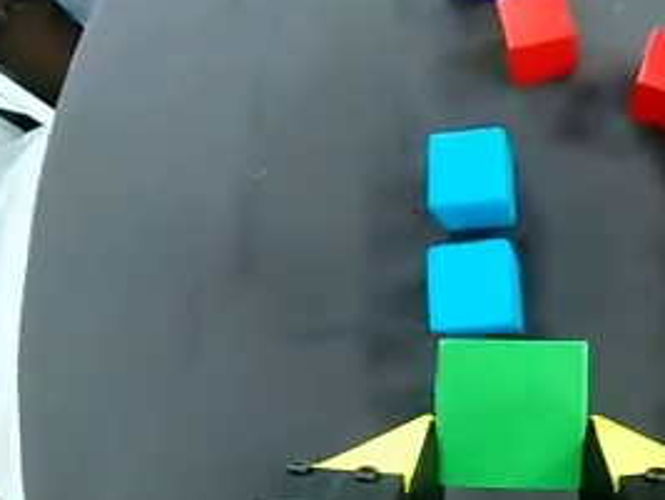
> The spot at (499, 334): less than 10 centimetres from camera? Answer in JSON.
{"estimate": false}
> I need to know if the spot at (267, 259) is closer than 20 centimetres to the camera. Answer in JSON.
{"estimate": false}
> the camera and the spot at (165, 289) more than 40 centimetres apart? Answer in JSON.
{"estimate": false}
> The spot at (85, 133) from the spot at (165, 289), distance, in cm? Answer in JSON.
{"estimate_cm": 15.9}
